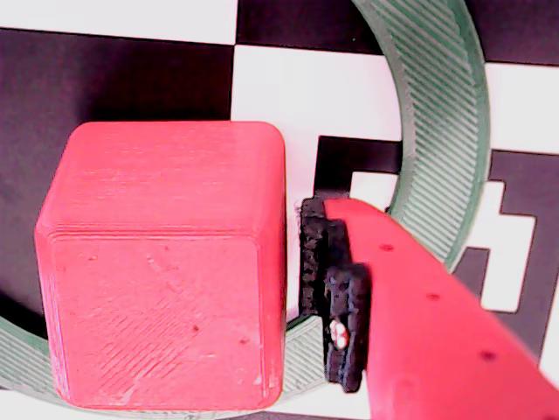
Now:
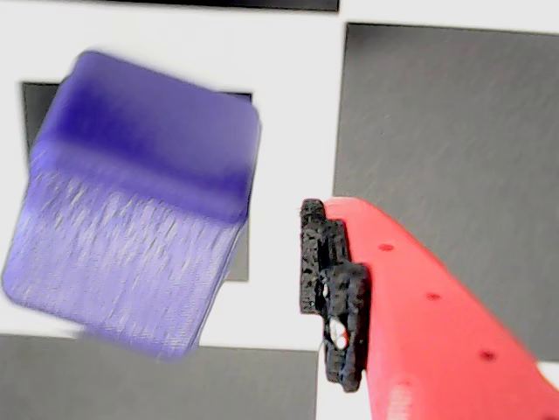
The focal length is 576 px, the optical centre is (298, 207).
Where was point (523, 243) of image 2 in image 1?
out of view
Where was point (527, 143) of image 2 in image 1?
out of view
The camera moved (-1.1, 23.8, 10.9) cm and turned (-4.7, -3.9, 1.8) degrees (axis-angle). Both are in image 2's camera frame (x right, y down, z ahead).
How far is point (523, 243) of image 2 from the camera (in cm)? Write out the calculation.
Same point in image 1: out of view, so can't triangulate
Estimated depth: about 12.0 cm
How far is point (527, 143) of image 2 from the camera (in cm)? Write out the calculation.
Same point in image 1: out of view, so can't triangulate
Estimated depth: about 11.1 cm
